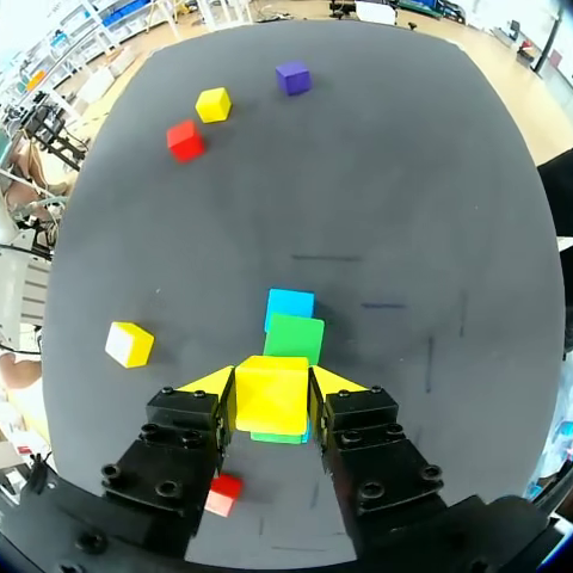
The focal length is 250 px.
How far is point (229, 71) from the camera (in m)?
0.27
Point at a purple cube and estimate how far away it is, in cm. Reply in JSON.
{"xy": [293, 74], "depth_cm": 21.4}
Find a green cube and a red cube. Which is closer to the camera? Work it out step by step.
Green cube: at (293, 334), depth: about 13.4 cm
Red cube: at (184, 140), depth: about 21.4 cm
Compare the depths: 13.4 < 21.4
Closer: green cube
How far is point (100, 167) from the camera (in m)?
0.27
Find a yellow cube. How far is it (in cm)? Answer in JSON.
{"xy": [214, 104], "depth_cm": 22.2}
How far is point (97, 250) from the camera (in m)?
0.24
